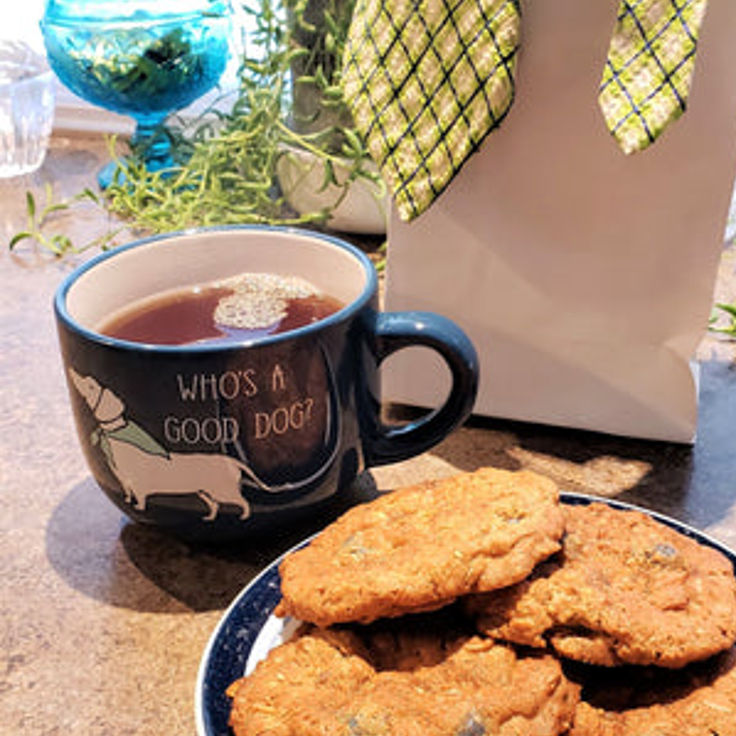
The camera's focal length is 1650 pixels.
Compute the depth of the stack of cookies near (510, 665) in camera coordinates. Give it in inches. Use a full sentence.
In camera coordinates, the stack of cookies near (510, 665) has a depth of 19.6 in.
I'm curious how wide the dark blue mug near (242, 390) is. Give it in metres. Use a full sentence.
The real-world width of the dark blue mug near (242, 390) is close to 0.139 m.
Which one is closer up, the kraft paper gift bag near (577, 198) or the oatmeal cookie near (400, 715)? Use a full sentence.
Comparing the kraft paper gift bag near (577, 198) and the oatmeal cookie near (400, 715), the smaller distance from the camera belongs to the oatmeal cookie.
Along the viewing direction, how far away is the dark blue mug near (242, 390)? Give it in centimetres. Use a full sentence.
The camera is separated from the dark blue mug near (242, 390) by 55.5 cm.
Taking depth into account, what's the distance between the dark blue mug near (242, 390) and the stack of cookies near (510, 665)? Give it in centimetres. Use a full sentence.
Measured in 3D, the distance from the dark blue mug near (242, 390) to the stack of cookies near (510, 665) is 13.2 cm.
